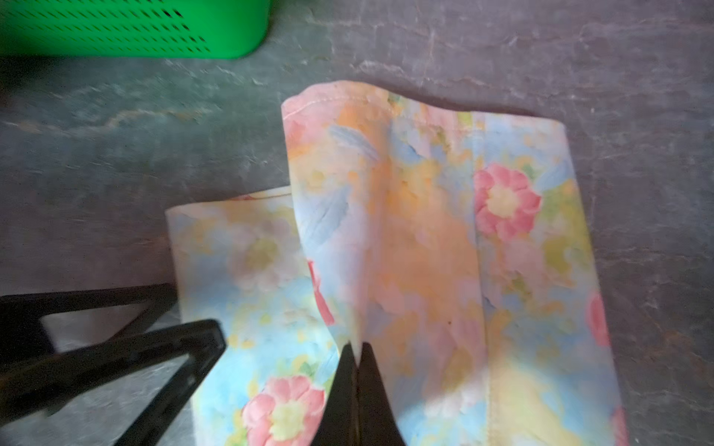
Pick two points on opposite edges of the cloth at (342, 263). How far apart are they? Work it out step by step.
Real size ~ 28.6 cm
Opposite edges: (176, 263), (593, 263)
Size in pixels = 593 - 176 = 417 px
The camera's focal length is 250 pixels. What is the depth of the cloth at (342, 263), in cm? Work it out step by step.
Distance from the camera = focal length * real size / size in pixels = 250 * 28.6 / 417 = 17.1 cm
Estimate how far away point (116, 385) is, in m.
0.174
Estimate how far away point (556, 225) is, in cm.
17.3
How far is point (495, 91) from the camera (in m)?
0.204
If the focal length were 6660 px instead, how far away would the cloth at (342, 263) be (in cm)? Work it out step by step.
Distance from the camera = focal length * real size / size in pixels = 6660 * 28.6 / 417 = 456.8 cm
